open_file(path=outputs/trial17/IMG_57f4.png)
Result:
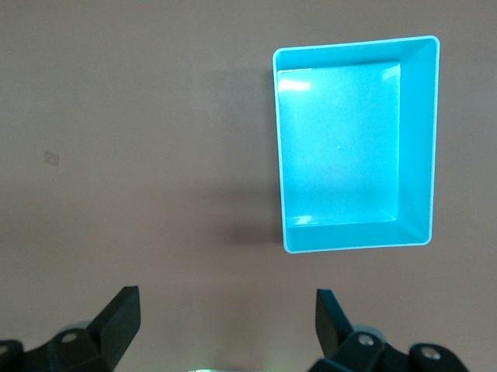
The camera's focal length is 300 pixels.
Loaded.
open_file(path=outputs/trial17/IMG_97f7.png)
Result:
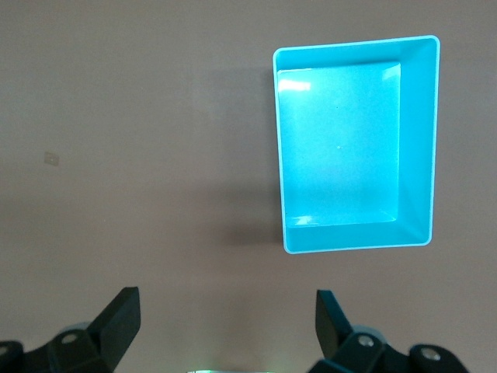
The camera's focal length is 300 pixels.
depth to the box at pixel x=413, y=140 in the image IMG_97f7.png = 20.1 inches
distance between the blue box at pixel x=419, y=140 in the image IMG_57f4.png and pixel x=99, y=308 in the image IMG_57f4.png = 27.9 inches
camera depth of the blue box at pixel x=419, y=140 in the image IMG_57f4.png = 19.4 inches
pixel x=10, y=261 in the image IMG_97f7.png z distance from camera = 24.6 inches
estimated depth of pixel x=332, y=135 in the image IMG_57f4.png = 21.9 inches
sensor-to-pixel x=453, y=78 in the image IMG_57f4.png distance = 20.9 inches
